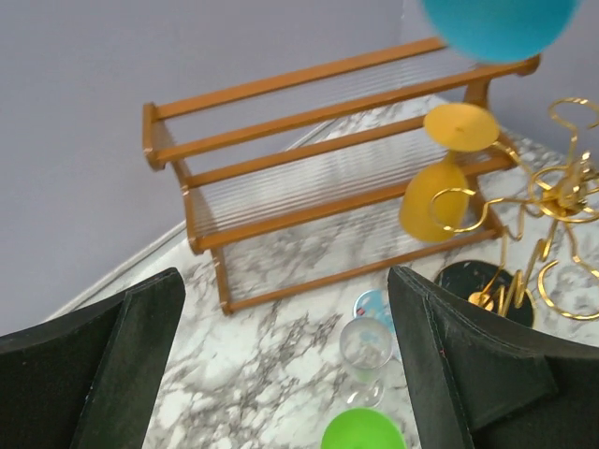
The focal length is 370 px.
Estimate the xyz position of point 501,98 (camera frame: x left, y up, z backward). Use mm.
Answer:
(-433, 286, -794)

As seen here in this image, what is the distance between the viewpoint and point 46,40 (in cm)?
43.4

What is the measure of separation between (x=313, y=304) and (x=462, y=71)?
411mm

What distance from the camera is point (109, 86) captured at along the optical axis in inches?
20.08

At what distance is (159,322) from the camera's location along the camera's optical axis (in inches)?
4.84

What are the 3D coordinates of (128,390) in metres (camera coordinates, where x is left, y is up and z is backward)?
(0.048, -0.045, -0.101)

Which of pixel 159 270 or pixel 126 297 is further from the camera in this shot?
pixel 159 270

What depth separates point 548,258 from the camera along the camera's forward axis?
0.613 m

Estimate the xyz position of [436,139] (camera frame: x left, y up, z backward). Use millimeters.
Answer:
(-138, 93, -377)

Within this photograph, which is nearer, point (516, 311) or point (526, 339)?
point (526, 339)

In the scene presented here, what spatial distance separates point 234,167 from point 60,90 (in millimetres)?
250

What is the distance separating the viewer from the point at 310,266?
657 millimetres

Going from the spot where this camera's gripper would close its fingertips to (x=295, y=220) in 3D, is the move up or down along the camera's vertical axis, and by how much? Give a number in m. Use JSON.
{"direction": "up", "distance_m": 0.031}

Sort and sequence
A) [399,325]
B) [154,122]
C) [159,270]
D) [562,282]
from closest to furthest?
[399,325]
[154,122]
[562,282]
[159,270]

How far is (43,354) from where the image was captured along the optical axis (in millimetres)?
68

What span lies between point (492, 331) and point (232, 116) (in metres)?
0.459

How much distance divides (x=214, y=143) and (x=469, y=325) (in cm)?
39.3

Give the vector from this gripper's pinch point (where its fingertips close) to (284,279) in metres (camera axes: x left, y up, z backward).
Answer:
(0.024, -0.069, -0.499)

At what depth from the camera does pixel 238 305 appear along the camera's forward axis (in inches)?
23.71

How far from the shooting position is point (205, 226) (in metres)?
0.553

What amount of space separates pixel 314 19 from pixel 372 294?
0.522m

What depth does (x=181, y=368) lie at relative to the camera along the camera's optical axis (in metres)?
0.581

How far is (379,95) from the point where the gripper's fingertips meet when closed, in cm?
36.2

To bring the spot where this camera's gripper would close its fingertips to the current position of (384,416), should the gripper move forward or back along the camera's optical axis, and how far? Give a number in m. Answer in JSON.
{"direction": "forward", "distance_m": 0.218}

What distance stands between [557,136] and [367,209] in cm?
43.2

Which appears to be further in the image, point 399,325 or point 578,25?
point 578,25

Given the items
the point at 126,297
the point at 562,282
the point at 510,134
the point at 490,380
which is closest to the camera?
the point at 490,380
